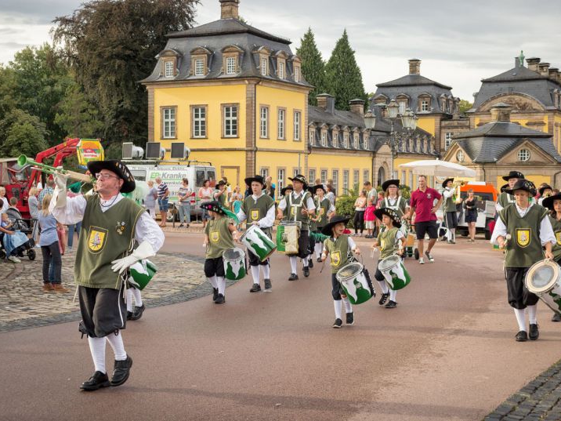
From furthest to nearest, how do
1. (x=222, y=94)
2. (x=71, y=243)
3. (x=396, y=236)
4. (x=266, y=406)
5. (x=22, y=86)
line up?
(x=22, y=86)
(x=222, y=94)
(x=71, y=243)
(x=396, y=236)
(x=266, y=406)

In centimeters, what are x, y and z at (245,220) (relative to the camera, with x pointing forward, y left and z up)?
(1523, 65, -19)

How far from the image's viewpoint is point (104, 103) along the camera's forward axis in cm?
5124

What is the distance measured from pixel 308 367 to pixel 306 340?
1.42 meters

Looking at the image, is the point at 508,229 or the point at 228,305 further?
the point at 228,305

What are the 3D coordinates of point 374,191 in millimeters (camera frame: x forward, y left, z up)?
(27664, -3191, 635)

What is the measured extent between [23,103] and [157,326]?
6434cm

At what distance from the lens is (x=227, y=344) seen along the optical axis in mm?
9466

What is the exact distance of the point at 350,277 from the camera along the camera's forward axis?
1045cm

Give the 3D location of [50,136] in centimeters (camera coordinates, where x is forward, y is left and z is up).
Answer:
(6965, 1951, 625)

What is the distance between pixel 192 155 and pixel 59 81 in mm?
28569

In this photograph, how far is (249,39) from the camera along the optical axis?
46.7m

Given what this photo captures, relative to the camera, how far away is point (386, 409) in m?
6.77

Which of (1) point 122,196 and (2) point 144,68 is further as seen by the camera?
(2) point 144,68

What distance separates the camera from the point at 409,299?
13.3 m

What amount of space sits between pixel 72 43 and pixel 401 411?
5092cm

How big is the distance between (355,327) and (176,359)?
9.48ft

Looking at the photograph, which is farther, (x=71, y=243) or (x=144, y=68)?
(x=144, y=68)

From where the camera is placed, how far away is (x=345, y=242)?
36.1 feet

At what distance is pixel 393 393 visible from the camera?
7278 mm

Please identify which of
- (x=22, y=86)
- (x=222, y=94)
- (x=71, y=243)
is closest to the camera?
(x=71, y=243)

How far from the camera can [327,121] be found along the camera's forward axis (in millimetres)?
59851

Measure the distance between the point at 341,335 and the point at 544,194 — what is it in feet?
32.0
